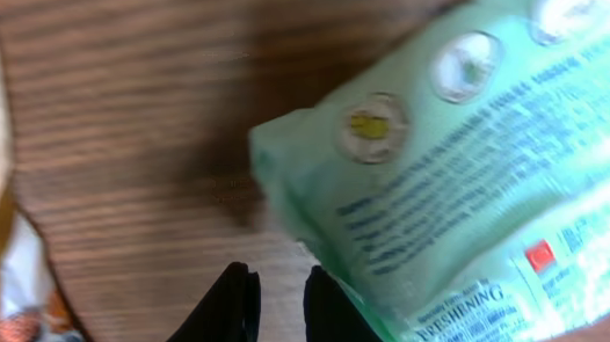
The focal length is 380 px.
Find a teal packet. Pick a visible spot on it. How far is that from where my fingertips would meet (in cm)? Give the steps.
Where the fingertips would meet: at (274, 283), depth: about 9.5 cm
Teal packet: at (454, 182), depth: about 7.1 cm
Forward = object depth - fingertip depth = 7.1 - 9.5 = -2.4 cm
Right of the fingertips: about 3.4 cm
Down from the fingertips: about -2.8 cm
Distance = sqrt(forward^2 + right^2 + down^2) = sqrt((-2.4)^2 + 3.4^2 + (-2.8)^2) = 5.0 cm
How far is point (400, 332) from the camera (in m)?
0.08
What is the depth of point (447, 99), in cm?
7.1
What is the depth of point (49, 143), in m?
0.11
